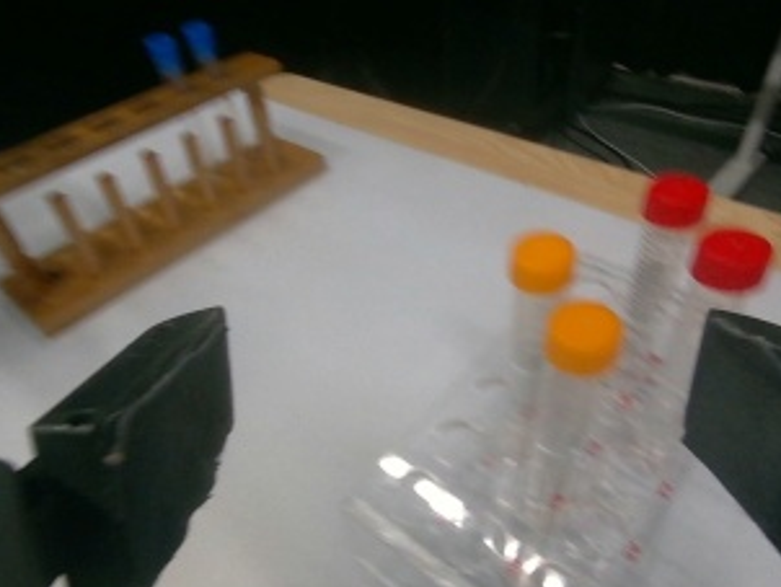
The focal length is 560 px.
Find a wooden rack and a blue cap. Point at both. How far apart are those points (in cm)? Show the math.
Wooden rack: pixel (63, 283), depth ~ 35.6 cm
Blue cap: pixel (161, 45), depth ~ 35.3 cm
Difference in the image plane ~ 16.3 cm
Depth difference = 35.6 - 35.3 = 0.3 cm
Distance = sqrt(difference in the image plane**2 + depth difference**2) = sqrt(16.3**2 + 0.3**2) = 16.3 cm
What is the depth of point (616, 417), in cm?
19.3
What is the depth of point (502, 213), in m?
0.41
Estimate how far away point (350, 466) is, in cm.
26.3
